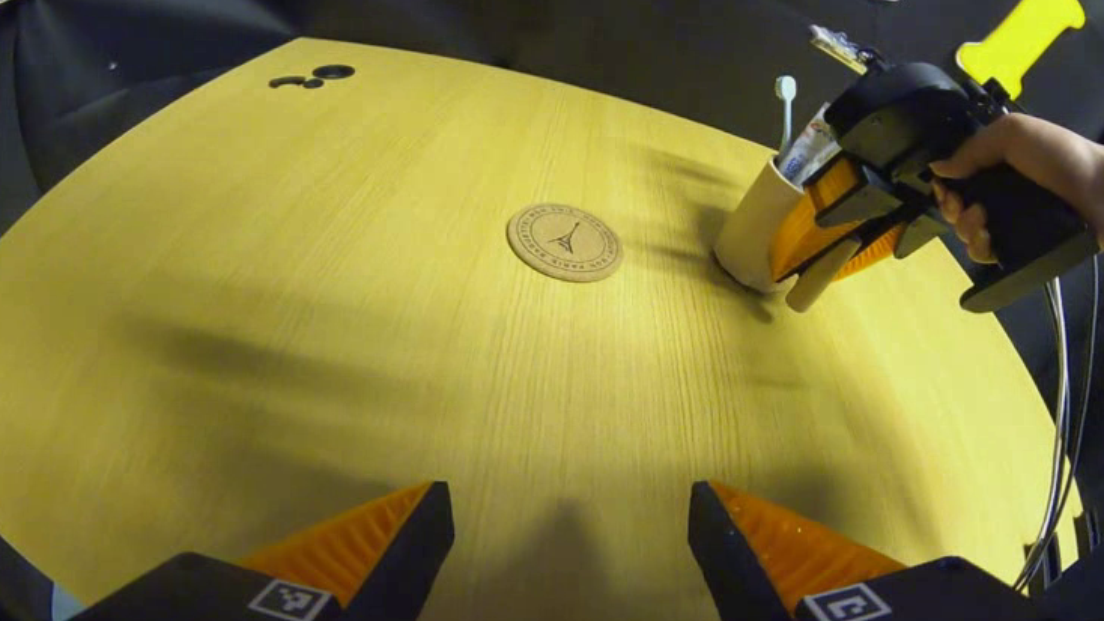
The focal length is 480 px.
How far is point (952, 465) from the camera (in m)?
0.28
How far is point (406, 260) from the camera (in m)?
0.30
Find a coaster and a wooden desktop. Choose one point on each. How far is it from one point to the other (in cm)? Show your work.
Coaster: at (564, 242), depth ≈ 36.0 cm
Wooden desktop: at (294, 330), depth ≈ 23.3 cm
Offset across the image ≈ 16.1 cm
Depth offset = 36.0 − 23.3 = 12.7 cm
Straight-line distance = √(offset across the image² + depth offset²) = √(16.1² + 12.7²) = 20.5 cm
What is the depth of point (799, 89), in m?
0.57
